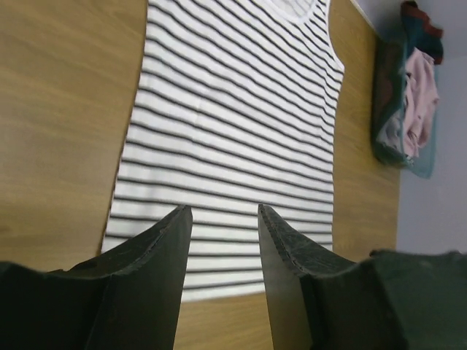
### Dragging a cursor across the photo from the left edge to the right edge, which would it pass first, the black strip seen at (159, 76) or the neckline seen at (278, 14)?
the black strip

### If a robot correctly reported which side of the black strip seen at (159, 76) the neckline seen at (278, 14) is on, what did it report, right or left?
right

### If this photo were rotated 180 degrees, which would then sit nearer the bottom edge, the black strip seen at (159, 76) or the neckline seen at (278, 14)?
the neckline

